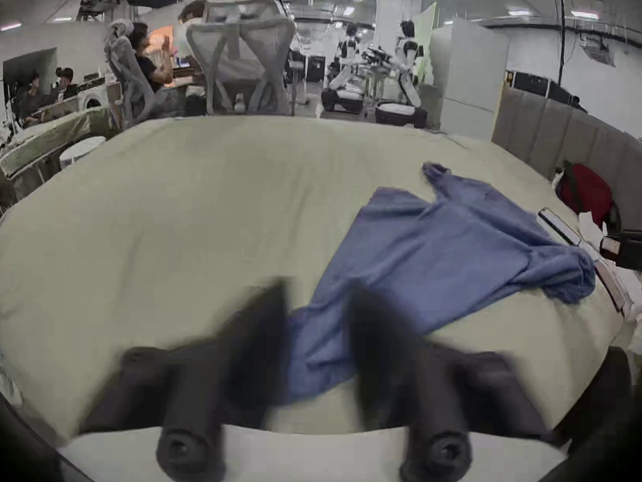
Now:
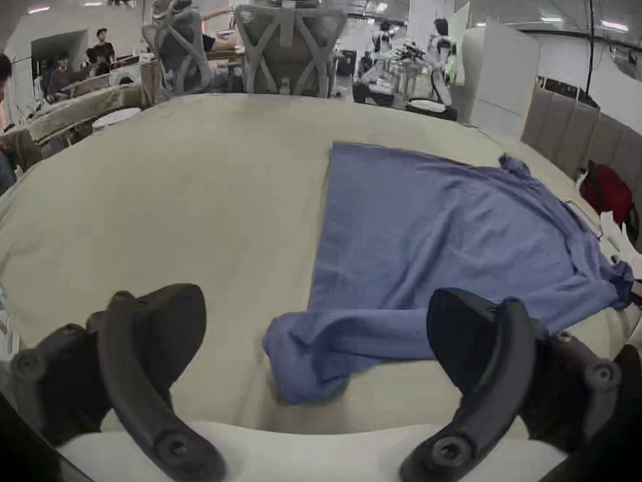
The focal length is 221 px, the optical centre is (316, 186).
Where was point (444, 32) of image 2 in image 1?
[410, 34]
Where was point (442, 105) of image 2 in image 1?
[412, 107]
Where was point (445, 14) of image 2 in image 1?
[411, 16]
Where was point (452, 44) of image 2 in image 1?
[419, 46]
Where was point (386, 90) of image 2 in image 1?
[354, 95]
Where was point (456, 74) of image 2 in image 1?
[424, 75]
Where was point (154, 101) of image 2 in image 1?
[121, 124]
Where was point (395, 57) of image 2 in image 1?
[363, 61]
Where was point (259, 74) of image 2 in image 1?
[215, 92]
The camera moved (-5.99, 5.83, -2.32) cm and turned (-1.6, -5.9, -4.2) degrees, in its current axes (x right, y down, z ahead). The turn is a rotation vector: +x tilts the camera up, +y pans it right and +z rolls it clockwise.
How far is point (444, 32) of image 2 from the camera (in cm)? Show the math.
Same point in image 1: (410, 34)
Lens distortion: too large to triangulate
Estimated depth: about 212.2 cm
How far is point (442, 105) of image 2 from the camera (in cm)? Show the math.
Same point in image 1: (412, 107)
Lens distortion: too large to triangulate
Estimated depth: about 252.7 cm
